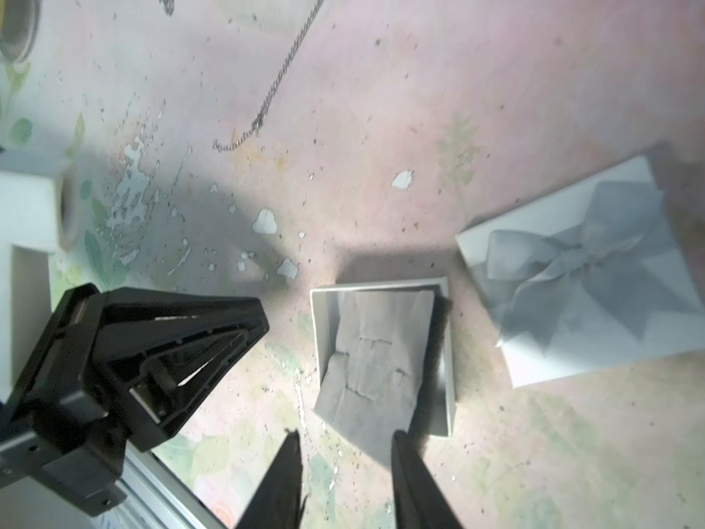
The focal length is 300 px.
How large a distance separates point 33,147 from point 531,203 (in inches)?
19.04

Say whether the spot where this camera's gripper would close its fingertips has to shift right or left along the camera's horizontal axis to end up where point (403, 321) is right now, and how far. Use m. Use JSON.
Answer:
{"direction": "right", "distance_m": 0.028}

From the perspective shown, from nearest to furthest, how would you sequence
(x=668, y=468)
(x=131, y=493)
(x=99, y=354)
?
(x=99, y=354), (x=668, y=468), (x=131, y=493)

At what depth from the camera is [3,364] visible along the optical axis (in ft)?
0.355

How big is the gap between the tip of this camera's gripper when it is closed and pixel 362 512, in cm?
14.9

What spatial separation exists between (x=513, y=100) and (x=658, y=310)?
0.345ft

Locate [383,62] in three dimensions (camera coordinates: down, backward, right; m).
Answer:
(-0.107, -0.174, 0.017)

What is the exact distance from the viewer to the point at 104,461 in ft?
0.370

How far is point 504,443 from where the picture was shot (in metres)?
0.164

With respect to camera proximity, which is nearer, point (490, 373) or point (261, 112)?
point (490, 373)

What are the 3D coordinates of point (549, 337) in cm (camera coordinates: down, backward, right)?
(3.0, -13.5, 8.7)

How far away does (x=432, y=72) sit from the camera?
165 mm

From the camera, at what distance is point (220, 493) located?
25.1cm

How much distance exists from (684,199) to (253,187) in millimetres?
228

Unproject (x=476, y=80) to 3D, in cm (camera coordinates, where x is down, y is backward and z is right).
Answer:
(-8.7, -15.8, 6.3)

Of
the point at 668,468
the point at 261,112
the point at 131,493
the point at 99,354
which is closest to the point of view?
the point at 99,354

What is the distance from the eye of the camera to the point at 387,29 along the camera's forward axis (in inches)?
6.78

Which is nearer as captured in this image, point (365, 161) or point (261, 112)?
point (365, 161)

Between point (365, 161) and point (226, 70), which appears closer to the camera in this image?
point (365, 161)

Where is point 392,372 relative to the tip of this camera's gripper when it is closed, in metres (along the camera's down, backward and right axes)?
(-0.006, -0.047, 0.022)

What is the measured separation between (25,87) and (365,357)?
0.458m

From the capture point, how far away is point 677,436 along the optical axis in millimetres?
138

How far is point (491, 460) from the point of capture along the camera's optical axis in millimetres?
167

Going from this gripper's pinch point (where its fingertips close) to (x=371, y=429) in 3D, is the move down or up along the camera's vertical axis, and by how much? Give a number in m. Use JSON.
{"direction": "down", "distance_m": 0.019}

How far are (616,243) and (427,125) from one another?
3.94 inches

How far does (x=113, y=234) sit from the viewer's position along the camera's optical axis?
0.913 ft

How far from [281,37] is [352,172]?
9.8cm
